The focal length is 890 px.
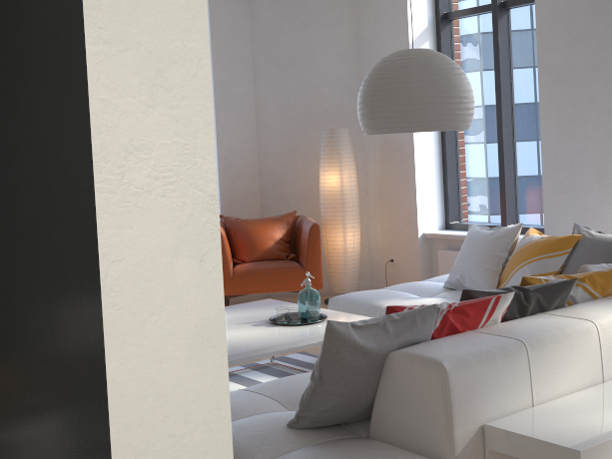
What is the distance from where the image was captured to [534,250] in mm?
5368

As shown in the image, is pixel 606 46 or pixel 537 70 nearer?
pixel 606 46

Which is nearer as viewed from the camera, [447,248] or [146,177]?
[146,177]

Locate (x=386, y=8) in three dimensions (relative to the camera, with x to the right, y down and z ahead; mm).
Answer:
(712, -1948, 7750)

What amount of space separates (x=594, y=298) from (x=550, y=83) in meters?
3.07

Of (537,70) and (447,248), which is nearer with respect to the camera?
(537,70)

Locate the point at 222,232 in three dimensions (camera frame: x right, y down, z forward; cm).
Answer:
(-67, 3, 706)

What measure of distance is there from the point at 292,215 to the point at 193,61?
21.9 ft

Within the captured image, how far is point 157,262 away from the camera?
37.3 inches

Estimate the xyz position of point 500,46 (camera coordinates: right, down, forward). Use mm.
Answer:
(1596, -1505, 7286)

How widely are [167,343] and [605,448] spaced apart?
2139 mm

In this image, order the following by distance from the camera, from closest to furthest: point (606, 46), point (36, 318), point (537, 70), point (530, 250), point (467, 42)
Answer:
point (36, 318), point (530, 250), point (606, 46), point (537, 70), point (467, 42)

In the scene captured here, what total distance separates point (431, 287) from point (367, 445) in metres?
3.06

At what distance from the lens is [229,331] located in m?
4.80

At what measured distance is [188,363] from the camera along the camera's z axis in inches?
38.5

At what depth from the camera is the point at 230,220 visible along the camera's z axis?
24.7 feet

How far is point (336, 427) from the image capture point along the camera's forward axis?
3224 millimetres

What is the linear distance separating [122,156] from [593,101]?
5855 mm

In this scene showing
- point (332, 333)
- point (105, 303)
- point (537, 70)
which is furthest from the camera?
point (537, 70)

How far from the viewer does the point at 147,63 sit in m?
0.93

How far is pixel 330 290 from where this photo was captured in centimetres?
794

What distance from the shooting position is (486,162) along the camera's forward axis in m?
7.67

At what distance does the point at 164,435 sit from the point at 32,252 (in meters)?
0.27
